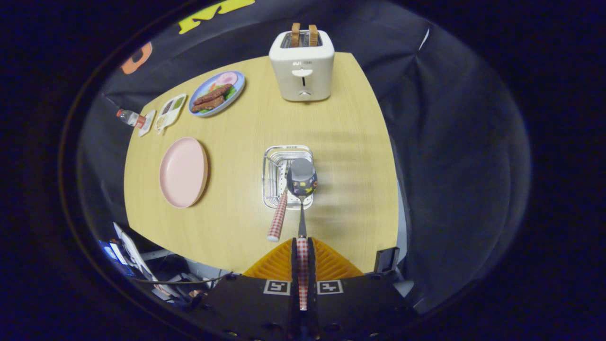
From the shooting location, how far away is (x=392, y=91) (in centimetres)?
65.2

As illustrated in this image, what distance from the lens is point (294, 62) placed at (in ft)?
0.666

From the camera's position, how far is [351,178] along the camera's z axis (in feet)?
1.062

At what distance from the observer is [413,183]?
715mm

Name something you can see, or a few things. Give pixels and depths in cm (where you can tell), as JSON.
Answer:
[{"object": "small sauce tray", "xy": [170, 111]}, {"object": "yellow table", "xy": [350, 151], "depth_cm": 33.4}, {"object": "pink plate", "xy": [183, 171], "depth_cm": 32.4}, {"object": "spoon", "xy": [302, 179], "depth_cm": 16.3}, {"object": "bottle", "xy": [131, 118]}, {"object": "white toaster", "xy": [302, 64], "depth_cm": 20.8}]

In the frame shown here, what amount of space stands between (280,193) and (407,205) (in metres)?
0.786

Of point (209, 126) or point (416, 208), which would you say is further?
point (416, 208)

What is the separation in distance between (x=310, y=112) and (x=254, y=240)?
0.375m

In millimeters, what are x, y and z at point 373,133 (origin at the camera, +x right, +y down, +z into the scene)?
(165, -115, 341)

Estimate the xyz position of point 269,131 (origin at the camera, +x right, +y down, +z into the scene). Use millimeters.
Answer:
(-91, -116, 347)

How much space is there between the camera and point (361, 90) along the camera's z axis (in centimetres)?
36.4

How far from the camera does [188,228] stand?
30.1 cm

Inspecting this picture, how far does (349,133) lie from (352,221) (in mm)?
231

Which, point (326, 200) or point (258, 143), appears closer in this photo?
point (326, 200)

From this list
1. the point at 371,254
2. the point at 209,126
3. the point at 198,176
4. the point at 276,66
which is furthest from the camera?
the point at 209,126

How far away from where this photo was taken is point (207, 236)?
0.300 meters

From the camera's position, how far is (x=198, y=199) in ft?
1.040

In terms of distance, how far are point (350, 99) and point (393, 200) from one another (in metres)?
0.320
